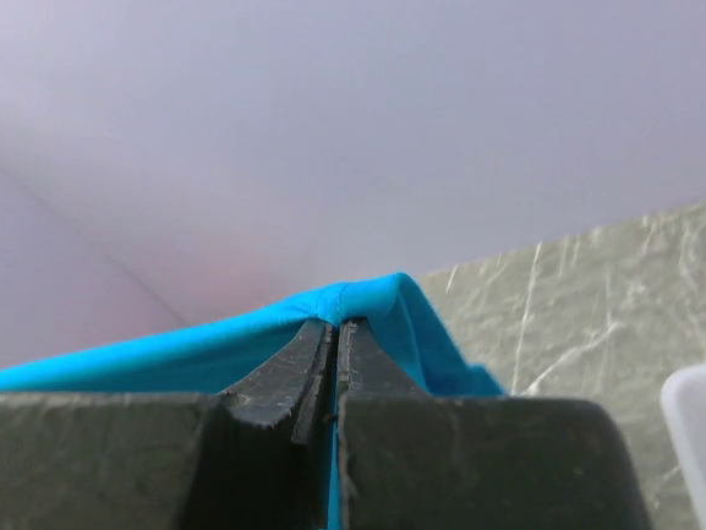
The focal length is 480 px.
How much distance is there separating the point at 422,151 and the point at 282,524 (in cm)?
69.9

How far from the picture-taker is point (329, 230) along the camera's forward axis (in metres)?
0.871

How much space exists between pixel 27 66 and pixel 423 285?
729 millimetres

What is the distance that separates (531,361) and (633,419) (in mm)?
145

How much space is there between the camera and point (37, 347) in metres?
0.866

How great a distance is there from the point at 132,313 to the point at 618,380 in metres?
0.938

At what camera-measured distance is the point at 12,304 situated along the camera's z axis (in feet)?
2.786

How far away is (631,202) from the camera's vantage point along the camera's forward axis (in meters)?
0.730

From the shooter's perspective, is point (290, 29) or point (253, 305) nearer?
point (290, 29)

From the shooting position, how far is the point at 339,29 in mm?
609

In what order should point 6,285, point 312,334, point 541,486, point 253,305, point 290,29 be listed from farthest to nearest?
point 253,305 > point 6,285 > point 290,29 > point 312,334 > point 541,486

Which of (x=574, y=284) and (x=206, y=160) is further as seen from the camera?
(x=206, y=160)

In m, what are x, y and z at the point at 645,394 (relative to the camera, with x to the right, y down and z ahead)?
(0.349, 0.154, 0.569)

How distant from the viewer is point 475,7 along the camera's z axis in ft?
1.850

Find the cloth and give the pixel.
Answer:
(372,299)

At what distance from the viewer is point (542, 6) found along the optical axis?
0.552 metres

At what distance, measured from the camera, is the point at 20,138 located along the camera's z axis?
32.51 inches

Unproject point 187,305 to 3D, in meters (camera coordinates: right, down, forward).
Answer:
(-0.381, 0.093, 1.115)
